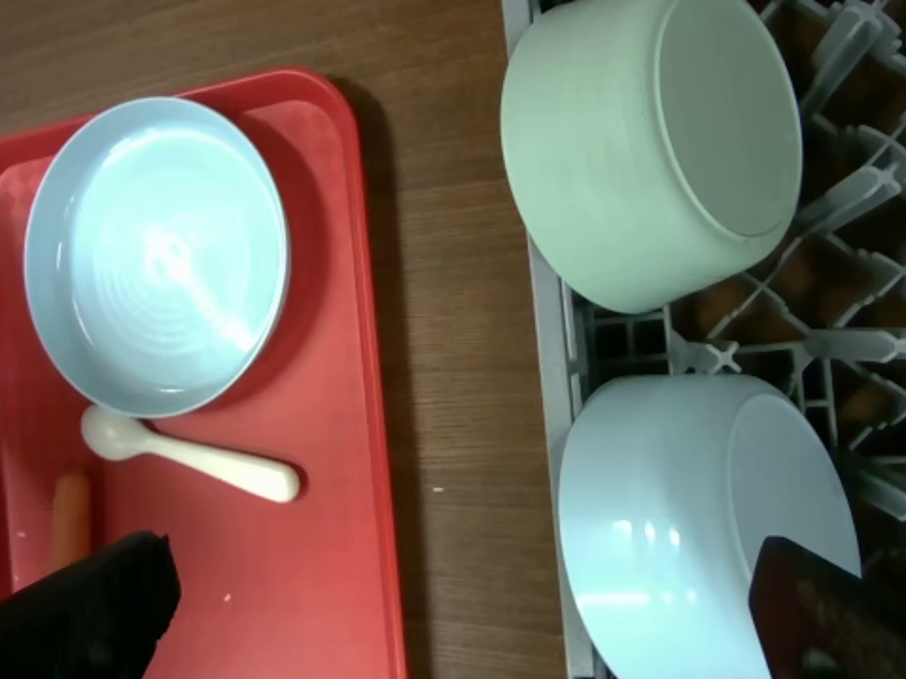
Operator: If someone blew on the light blue plate located at (x=157, y=248) from the side facing the middle of the photo, which way would it drift in the image, left or right?
Robot: Left
Operator: Would cropping away the right half of this picture keep the light blue plate located at (x=157, y=248) in view?
Robot: Yes
